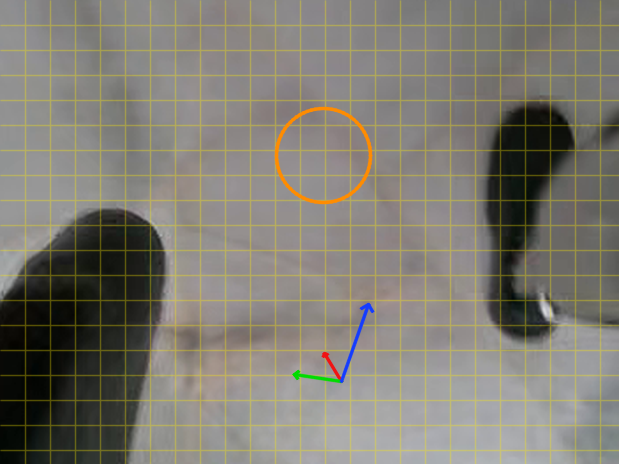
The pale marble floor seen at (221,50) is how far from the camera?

56.2 cm

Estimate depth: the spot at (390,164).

56.1 cm

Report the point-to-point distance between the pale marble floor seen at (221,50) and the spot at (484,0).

20.5 cm

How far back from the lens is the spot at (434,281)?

57.1 cm

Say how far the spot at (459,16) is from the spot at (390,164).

12.4 cm

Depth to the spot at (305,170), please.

57.0 cm

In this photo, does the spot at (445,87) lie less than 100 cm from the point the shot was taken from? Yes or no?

Yes

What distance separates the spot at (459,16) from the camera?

53.5 cm

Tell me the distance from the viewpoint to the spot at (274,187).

57.6 cm

